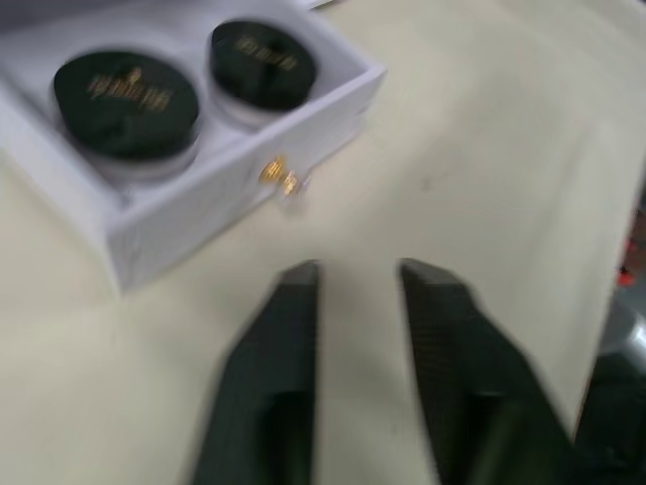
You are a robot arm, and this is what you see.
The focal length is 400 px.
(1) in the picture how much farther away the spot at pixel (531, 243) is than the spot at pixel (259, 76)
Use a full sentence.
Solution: The offset in depth of the spot at pixel (531, 243) relative to the spot at pixel (259, 76) is 6.5 cm.
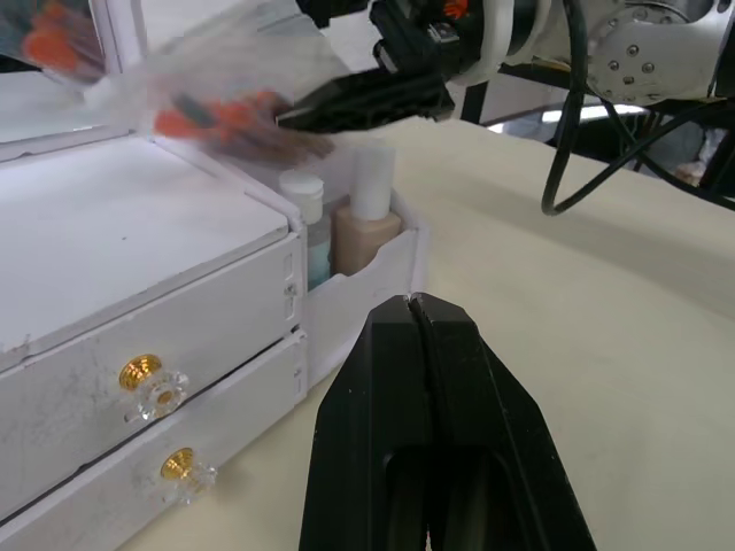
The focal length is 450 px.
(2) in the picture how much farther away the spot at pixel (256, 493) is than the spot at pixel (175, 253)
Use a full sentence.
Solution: The offset in depth of the spot at pixel (256, 493) relative to the spot at pixel (175, 253) is 5.0 cm.
